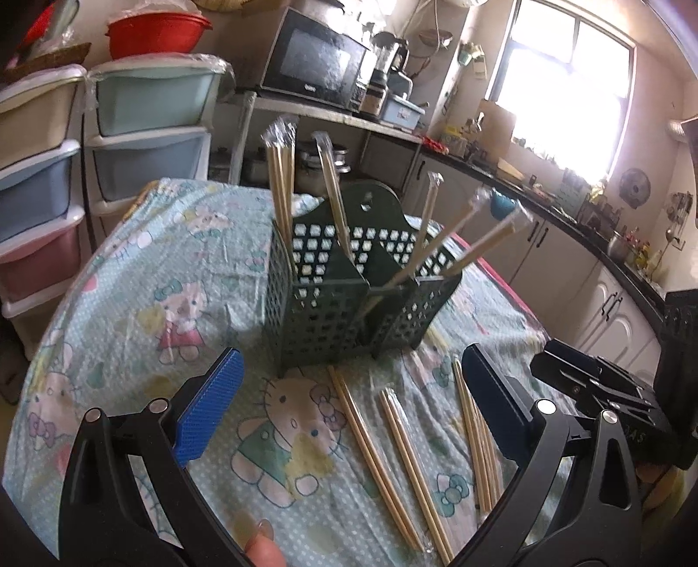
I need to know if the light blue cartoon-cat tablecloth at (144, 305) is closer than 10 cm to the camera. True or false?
false
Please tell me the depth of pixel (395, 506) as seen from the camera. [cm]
About 15 cm.
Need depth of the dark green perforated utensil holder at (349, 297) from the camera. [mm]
205 mm.
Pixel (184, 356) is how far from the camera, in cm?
Around 21 cm.
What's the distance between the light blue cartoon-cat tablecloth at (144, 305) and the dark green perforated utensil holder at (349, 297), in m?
Just about 0.23 m.
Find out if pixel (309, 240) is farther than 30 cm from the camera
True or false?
false
